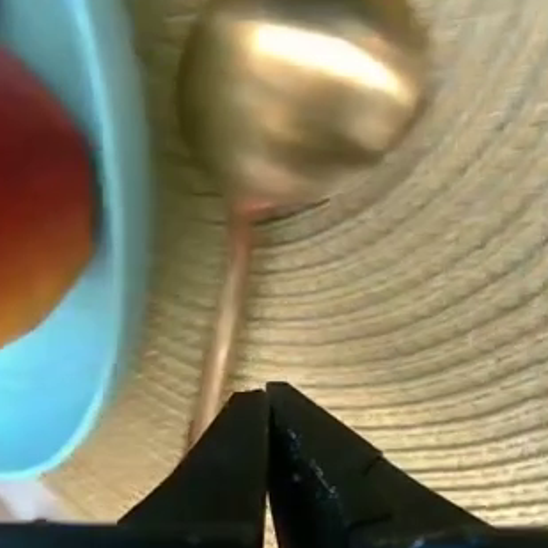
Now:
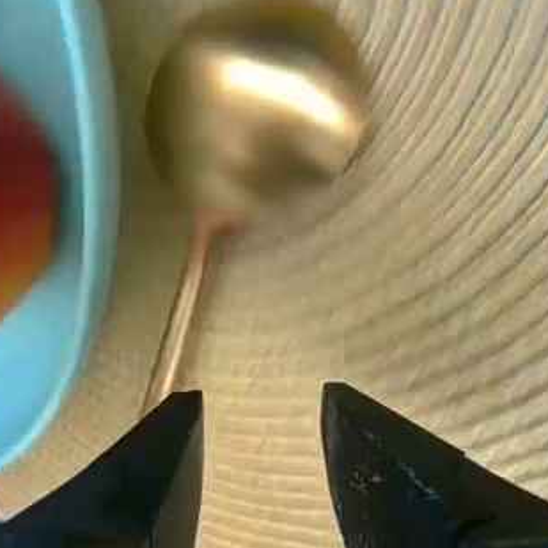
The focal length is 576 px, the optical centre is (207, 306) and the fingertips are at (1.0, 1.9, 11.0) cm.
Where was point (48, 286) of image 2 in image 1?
[89, 284]
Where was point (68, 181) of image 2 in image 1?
[101, 170]
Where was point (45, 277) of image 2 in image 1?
[85, 275]
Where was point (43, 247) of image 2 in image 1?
[82, 244]
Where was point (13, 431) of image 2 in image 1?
[66, 428]
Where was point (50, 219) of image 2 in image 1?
[87, 213]
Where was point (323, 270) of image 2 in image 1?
[376, 255]
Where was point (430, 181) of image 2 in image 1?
[498, 149]
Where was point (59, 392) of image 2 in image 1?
[102, 390]
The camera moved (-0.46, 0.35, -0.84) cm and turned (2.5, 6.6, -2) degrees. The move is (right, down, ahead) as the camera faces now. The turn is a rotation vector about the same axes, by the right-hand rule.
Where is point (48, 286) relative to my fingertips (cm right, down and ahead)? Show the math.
Match in image 1: (89, 284)
Lens distortion: small
Corrected for the turn = (89, 284) rotated by (-2.5, -6.6, 2) degrees = (18, 303)
Parallax in x = 18 − 48 = -30 px
Pixels from centre = 18 − 207 = -189 px
Depth = (focal length × move right − pixels from centre × move ahead) ÷ parallax = (576 × (-0.46) − (-189) × (-0.84)) ÷ (-30) = (-264.96 − 158.76) ÷ (-30) = -423.72 ÷ (-30) = 14.1 cm
Right of the camera = (x − centre x) × depth ÷ focal length = (48 − 207) × 14.1 ÷ 576 = -3.9 cm
Down from the camera = (y − centre y) × depth ÷ focal length = (286 − 306) × 14.1 ÷ 576 = -0.5 cm
Offset = (right, down, depth) − fingertips = (-3.9, -0.5, 14.1) − (1.0, 1.9, 11.0) = (-4.9, -2.4, 3.1) cm
Between the fingers? no
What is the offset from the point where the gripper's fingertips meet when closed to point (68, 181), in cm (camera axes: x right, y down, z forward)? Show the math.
Match in image 1: (101, 170)
Lens distortion: small
Corrected for the turn = (101, 170) rotated by (-2.5, -6.6, 2) degrees = (37, 188)
Parallax in x = 37 − 68 = -31 px
Pixels from centre = 37 − 207 = -170 px
Depth = (focal length × move right − pixels from centre × move ahead) ÷ parallax = (576 × (-0.46) − (-170) × (-0.84)) ÷ (-31) = (-264.96 − 142.8) ÷ (-31) = -407.76 ÷ (-31) = 13.2 cm
Right of the camera = (x − centre x) × depth ÷ focal length = (68 − 207) × 13.2 ÷ 576 = -3.2 cm
Down from the camera = (y − centre y) × depth ÷ focal length = (181 − 306) × 13.2 ÷ 576 = -2.9 cm
Offset = (right, down, depth) − fingertips = (-3.2, -2.9, 13.2) − (1.0, 1.9, 11.0) = (-4.2, -4.8, 2.2) cm
Between the fingers? no
